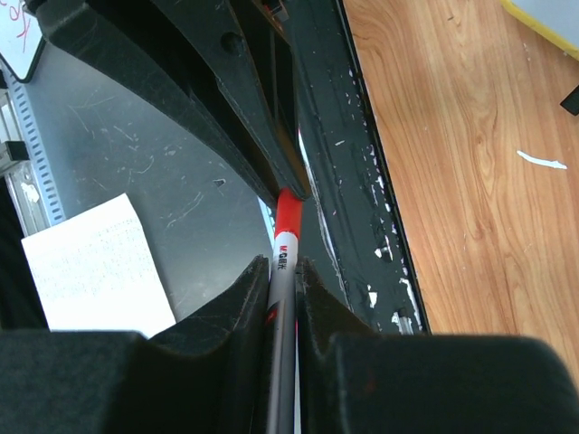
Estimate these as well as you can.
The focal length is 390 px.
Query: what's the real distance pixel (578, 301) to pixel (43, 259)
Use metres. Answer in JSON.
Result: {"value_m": 0.678}
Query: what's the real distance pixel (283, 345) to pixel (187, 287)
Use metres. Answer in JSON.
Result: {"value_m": 0.385}
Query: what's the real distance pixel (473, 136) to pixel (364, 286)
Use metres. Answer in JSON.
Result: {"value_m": 0.159}
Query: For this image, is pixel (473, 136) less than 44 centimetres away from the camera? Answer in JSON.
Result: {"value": true}
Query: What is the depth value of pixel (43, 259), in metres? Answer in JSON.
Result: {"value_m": 0.607}
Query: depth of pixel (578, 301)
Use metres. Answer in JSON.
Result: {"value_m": 0.280}
